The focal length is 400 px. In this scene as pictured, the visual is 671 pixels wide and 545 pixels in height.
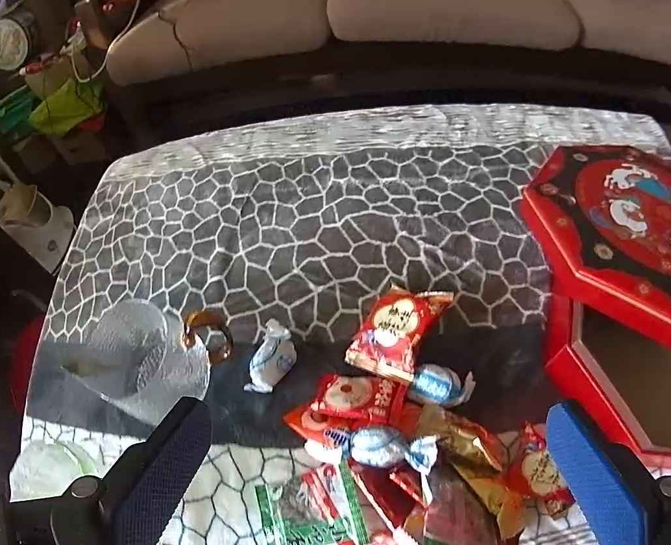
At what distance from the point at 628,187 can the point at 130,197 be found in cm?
59.5

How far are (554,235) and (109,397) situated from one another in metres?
0.377

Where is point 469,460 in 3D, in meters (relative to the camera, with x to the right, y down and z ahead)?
(0.097, 0.140, 0.261)

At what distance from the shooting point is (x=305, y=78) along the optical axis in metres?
0.968

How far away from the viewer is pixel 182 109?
3.404 ft

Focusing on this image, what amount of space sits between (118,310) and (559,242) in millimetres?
369

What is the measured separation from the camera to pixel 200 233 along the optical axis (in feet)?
1.447

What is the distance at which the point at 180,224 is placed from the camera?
1.490 feet

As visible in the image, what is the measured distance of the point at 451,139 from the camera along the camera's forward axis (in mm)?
466

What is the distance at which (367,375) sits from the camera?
33.2 centimetres

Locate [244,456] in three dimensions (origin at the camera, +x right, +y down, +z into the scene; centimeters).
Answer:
(-8.0, 15.5, 31.0)

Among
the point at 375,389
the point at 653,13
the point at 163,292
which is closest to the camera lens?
the point at 375,389

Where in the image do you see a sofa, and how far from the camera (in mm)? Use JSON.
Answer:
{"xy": [413, 0], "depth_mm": 766}

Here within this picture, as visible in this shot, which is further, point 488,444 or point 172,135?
point 172,135

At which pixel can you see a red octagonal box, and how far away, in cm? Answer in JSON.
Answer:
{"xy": [666, 390], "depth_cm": 25.6}

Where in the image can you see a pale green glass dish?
(50,468)

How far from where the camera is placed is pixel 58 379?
371mm

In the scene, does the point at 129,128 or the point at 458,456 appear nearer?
the point at 458,456

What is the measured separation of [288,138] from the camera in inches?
19.77

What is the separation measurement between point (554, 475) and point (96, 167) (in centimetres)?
150.9

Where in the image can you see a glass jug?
[141, 357]
